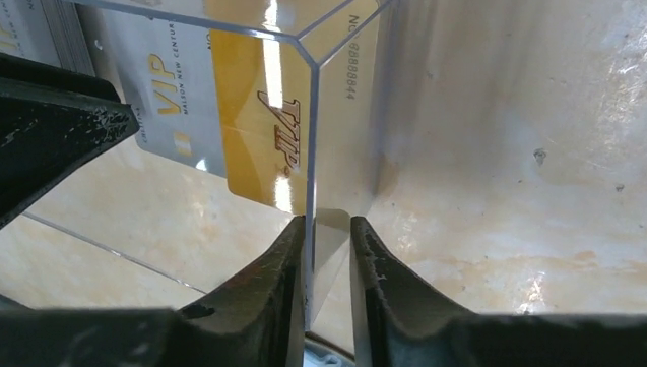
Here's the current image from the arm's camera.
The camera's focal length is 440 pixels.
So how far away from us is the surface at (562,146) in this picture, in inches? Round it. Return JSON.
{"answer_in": 5}
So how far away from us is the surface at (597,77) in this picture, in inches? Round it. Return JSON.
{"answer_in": 5}
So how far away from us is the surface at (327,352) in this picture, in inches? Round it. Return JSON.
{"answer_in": 10}
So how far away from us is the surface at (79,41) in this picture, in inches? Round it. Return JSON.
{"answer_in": 7}
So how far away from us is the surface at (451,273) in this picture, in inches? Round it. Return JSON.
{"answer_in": 7}
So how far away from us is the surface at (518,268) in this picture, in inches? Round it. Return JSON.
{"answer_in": 7}
